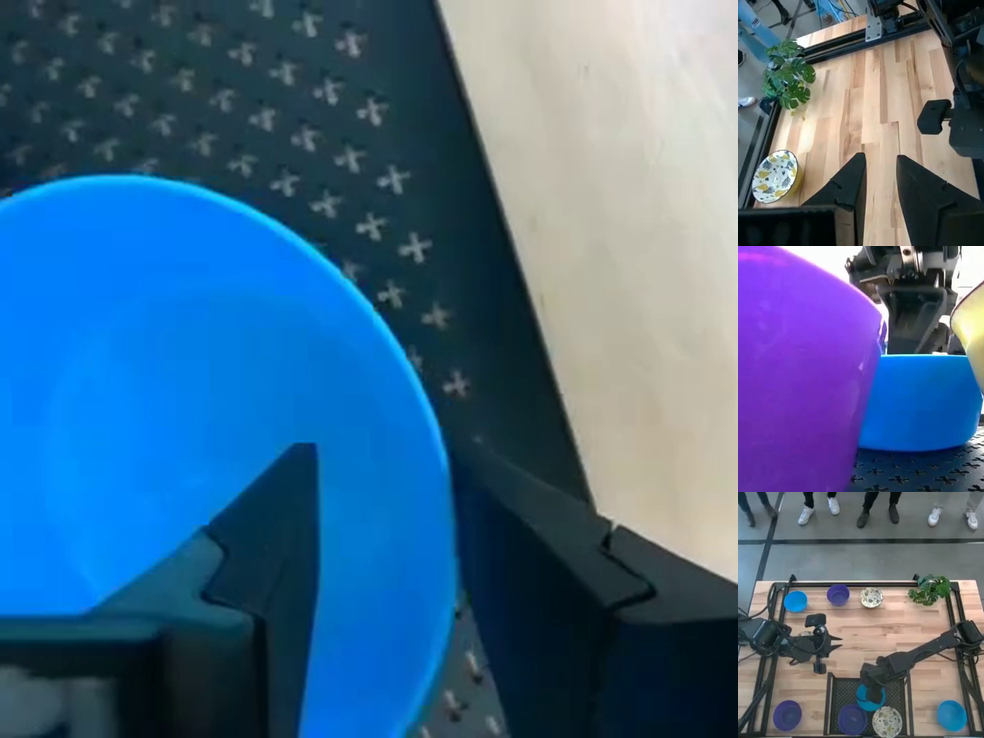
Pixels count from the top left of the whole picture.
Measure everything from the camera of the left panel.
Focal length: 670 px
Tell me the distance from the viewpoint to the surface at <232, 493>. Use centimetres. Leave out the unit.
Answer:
15.0
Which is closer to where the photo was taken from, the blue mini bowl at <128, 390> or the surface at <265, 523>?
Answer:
surface at <265, 523>
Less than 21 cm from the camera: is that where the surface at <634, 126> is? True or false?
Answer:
True
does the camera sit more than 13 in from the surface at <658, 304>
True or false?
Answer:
False
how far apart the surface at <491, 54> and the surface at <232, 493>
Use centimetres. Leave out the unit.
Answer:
11.2
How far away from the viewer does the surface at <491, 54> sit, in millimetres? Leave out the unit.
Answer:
145
